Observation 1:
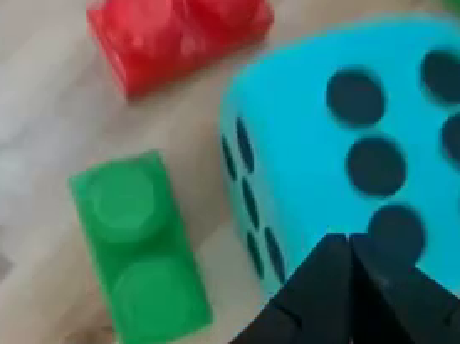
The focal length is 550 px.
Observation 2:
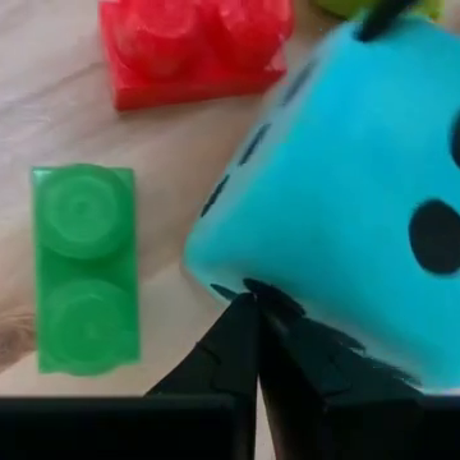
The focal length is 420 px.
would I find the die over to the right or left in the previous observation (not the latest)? right
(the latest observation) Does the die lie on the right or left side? right
